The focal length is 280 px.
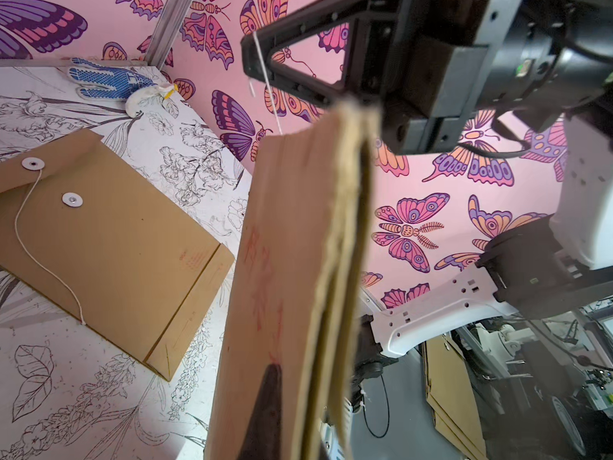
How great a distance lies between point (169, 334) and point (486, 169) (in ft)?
2.249

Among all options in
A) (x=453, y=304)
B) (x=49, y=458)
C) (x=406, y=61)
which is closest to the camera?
(x=406, y=61)

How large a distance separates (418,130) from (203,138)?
64.0 cm

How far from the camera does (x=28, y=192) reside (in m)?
0.340

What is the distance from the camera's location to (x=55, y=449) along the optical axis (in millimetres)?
257

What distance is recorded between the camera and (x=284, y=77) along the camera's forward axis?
149 mm

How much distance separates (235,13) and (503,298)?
729 mm

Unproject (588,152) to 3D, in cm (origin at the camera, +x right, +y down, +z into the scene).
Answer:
(20.8, -5.4, 22.3)

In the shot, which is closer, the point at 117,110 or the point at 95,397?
the point at 95,397

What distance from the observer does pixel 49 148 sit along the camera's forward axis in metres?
0.386

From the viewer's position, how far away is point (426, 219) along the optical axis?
71.2cm

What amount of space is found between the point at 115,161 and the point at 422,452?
85.6cm

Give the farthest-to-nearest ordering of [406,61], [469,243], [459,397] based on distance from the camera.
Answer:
[459,397], [469,243], [406,61]

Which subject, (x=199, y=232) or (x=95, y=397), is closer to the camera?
(x=95, y=397)

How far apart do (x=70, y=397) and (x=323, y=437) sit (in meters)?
0.359

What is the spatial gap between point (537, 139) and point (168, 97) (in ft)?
2.658

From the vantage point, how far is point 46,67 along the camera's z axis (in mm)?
452

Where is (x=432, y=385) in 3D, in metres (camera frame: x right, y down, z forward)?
(0.345, 0.403, 0.808)

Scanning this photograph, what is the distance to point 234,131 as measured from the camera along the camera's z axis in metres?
0.749

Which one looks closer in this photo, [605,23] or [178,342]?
[605,23]

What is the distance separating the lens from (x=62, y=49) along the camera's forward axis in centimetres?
49.5

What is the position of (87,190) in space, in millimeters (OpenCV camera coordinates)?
(-338, -57, 400)

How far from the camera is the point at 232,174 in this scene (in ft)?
2.247
